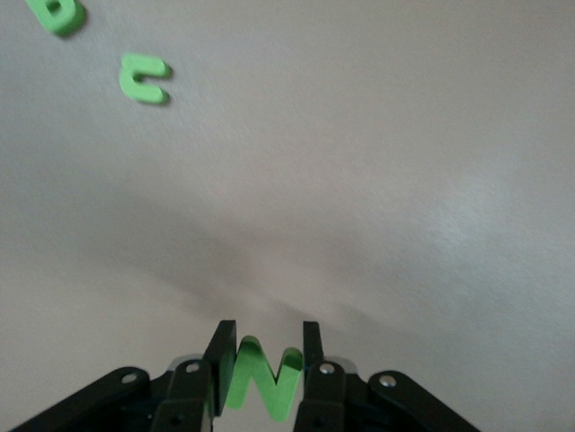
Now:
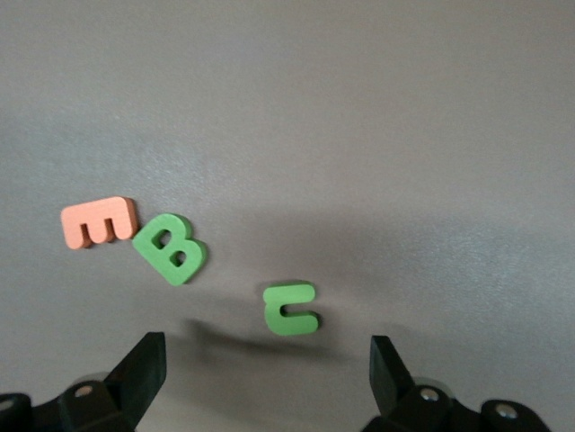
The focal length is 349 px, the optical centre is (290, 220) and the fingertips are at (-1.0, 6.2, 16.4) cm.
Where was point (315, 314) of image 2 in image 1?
[164, 92]
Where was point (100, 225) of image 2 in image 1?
out of view
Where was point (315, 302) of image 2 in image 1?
[167, 82]
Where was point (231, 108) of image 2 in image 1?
out of view
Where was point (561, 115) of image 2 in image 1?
out of view
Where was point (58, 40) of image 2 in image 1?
out of view
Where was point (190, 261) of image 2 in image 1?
[63, 13]
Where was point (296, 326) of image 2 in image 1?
[143, 92]
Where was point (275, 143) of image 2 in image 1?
out of view
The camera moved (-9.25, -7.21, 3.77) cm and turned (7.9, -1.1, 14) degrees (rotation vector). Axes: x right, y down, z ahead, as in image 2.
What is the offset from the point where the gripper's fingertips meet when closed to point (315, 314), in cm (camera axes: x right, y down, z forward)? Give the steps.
Match in image 1: (164, 92)
Lens distortion: small
Without the rotation = (164, 92) rotated by (-7.9, 1.1, -14) degrees = (155, 176)
Shift in x = 155 - 315 = -160 px
Pixels from centre = 155 - 290 = -135 px
Depth = (focal length · move right - pixels from centre · move ahead) / shift = (349 · (-9.25) - (-135) · 3.77) / (-160) = (-3228.25 - (-508.95)) / (-160) = -2719.3 / (-160) = 17.0 cm
Right of the camera = (x - centre x) · depth / focal length = (315 - 290) · 17.0 / 349 = 1.2 cm
Down from the camera = (y - centre y) · depth / focal length = (314 - 220) · 17.0 / 349 = 4.6 cm
Offset = (right, down, depth) - fingertips = (1.2, 4.6, 17.0) - (-1.0, 6.2, 16.4) = (2.2, -1.6, 0.6) cm
Between the fingers? maybe
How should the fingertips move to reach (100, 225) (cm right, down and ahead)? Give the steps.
Match in image 1: out of view, so can't triangulate
Estimated depth ≈ 16.3 cm
Right of the camera = (x - centre x) · depth / focal length = (100 - 290) · 16.3 / 349 = -8.9 cm
Down from the camera = (y - centre y) · depth / focal length = (225 - 220) · 16.3 / 349 = 0.2 cm
Offset = (right, down, depth) - fingertips = (-8.9, 0.2, 16.3) - (-1.0, 6.2, 16.4) = (-7.9, -6.0, -0.1) cm
Between the fingers? no
